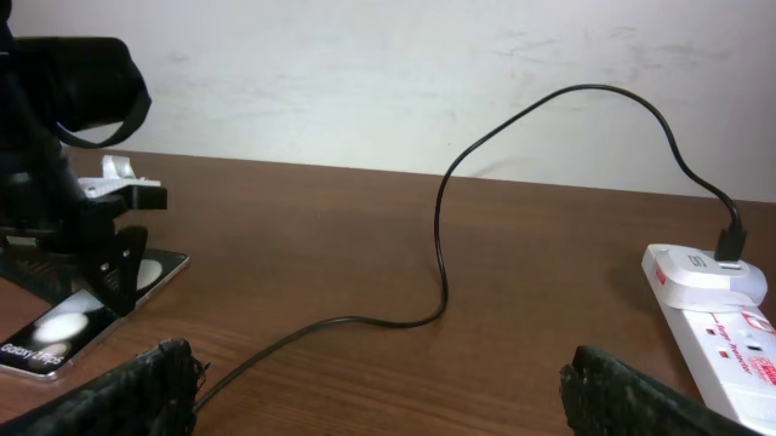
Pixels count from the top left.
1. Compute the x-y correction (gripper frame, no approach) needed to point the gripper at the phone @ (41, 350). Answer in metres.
Go 0.278 metres left and 0.159 metres down.
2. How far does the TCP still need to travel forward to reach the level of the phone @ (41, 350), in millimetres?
It's 168 millimetres.
